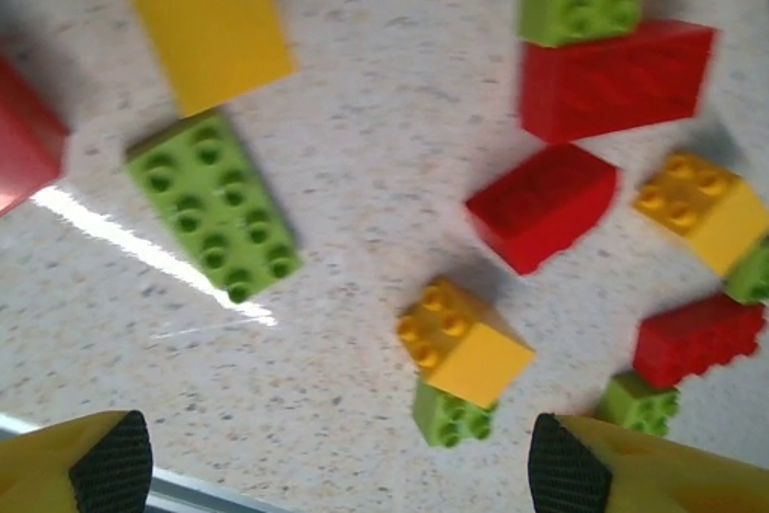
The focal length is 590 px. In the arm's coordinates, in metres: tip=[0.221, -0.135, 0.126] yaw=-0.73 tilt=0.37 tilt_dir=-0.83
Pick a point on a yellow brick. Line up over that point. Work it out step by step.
Yellow brick: pixel (465, 341)
Where the gripper would land: (218, 184)
Error right in the image ≈ 0.080 m
Error up in the image ≈ -0.067 m
Image right, in the arm's axes = (cos(yaw), sin(yaw)) = (cos(-0.73), sin(-0.73)) = (0.745, -0.667)
Image up, in the arm's axes = (-sin(yaw), cos(yaw)) = (0.667, 0.745)
Move = error right · image right + error up · image up = 0.080 · (0.745, -0.667) + (-0.067) · (0.667, 0.745) = (0.015, -0.103) m
Goal = tip + move = (0.221, -0.135) + (0.015, -0.103) = (0.236, -0.238) m
Distance to move = √(0.015² + (-0.103)²) = 0.104 m
Lined up before moving (within 0.02 m)? 0.104 ≥ 0.02, so no
